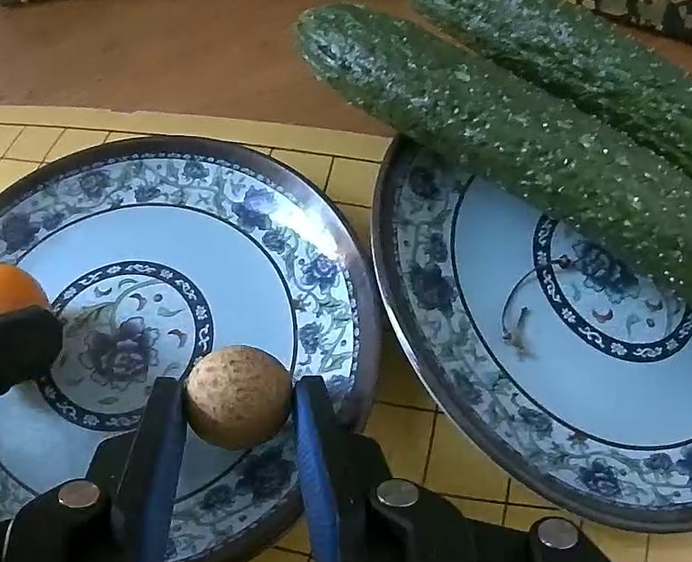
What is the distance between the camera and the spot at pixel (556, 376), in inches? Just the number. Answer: 5.7
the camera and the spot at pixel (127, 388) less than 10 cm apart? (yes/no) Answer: No
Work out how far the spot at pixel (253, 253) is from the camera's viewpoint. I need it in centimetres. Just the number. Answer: 16.4
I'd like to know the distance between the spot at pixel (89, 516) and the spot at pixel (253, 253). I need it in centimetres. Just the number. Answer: 10.7
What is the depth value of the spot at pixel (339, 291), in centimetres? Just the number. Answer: 15.1
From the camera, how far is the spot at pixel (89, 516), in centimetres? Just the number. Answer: 6.7
